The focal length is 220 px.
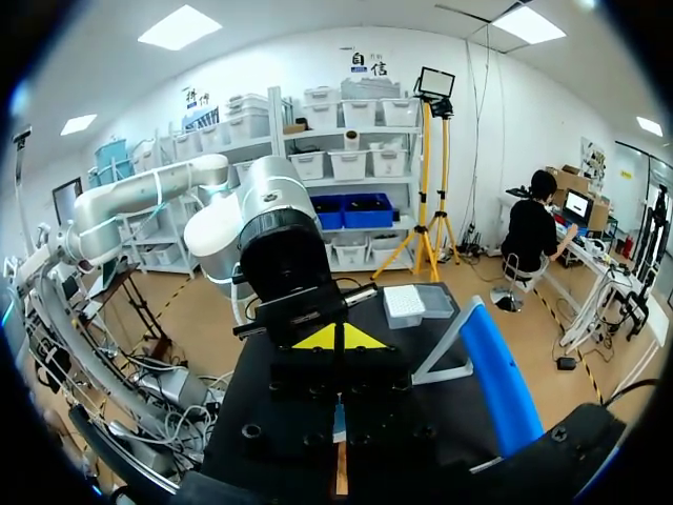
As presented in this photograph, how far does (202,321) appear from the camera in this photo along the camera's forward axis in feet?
5.40

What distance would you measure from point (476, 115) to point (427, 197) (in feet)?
3.83

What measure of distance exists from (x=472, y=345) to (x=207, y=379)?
1.61 meters

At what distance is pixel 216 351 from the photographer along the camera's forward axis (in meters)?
1.36

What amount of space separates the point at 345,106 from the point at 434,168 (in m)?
1.17

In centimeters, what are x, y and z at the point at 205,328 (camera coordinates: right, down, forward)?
(-117.9, 72.4, 157.6)

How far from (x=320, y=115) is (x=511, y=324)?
2.35 meters

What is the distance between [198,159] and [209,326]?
5.331 ft

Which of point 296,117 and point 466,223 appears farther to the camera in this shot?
point 466,223

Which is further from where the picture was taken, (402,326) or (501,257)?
(501,257)

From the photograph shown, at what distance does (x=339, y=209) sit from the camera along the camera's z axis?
2.09 meters

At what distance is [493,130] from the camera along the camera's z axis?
1.86 metres

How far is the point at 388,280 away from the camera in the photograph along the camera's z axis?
6.821ft

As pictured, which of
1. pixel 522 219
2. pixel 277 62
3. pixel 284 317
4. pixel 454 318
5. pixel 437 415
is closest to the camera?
pixel 284 317

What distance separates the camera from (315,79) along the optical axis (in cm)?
177.3

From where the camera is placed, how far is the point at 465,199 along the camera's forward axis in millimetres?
2241

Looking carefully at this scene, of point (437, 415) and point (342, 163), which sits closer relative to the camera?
point (437, 415)

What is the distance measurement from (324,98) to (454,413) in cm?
202.3

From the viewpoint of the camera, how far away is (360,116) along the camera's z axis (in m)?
1.53

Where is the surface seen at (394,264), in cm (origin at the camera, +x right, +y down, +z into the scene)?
(53.0, 18.5, 213.4)

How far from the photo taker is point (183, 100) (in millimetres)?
1793

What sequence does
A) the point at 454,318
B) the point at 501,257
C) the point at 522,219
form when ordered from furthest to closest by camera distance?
the point at 501,257 → the point at 522,219 → the point at 454,318

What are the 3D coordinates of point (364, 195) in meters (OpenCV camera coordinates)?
(0.246, -0.529, 2.278)
